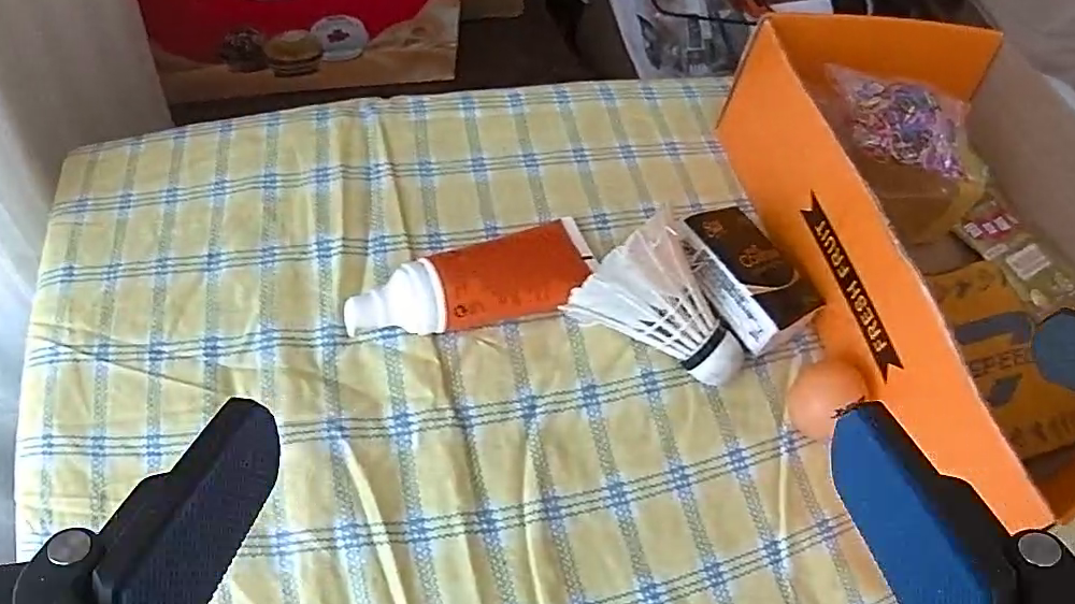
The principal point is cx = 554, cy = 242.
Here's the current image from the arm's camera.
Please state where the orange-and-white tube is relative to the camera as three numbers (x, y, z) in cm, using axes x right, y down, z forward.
(-1.7, 2.7, 29.4)

